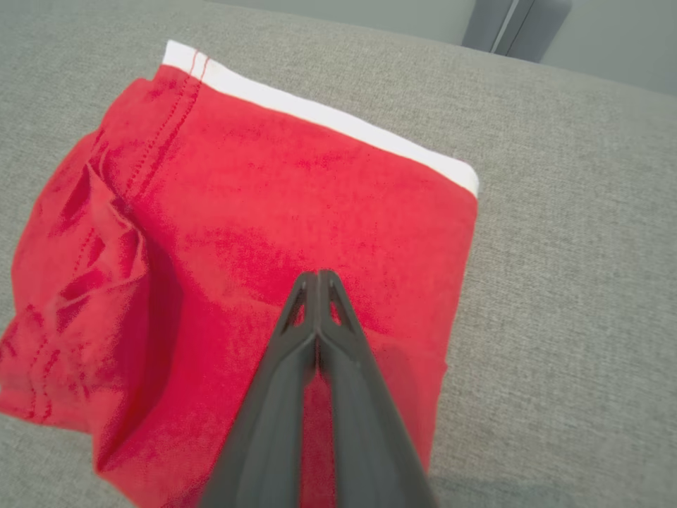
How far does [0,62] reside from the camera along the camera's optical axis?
21.9 cm

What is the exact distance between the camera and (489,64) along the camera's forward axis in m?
0.23

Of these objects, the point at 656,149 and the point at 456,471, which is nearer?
the point at 456,471

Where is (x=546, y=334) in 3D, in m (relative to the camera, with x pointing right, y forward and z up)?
(0.089, 0.158, -0.035)

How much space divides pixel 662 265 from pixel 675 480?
3.58 inches

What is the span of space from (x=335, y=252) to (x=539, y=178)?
4.87 inches

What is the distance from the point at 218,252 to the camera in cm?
12.6

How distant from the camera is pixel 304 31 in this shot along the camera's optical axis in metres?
0.24

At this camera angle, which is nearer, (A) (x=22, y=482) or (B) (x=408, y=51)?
(A) (x=22, y=482)

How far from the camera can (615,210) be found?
182mm

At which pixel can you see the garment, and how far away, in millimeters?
(276, 212), 134 millimeters

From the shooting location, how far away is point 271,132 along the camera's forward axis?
14.3 centimetres

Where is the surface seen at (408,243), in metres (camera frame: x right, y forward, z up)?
(0.027, 0.140, 0.004)

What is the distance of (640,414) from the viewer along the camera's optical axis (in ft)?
0.49

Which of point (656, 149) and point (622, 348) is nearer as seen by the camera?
point (622, 348)

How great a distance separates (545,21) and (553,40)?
1.27 inches

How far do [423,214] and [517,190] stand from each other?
0.07 metres

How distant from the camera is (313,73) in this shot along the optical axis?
21.7cm
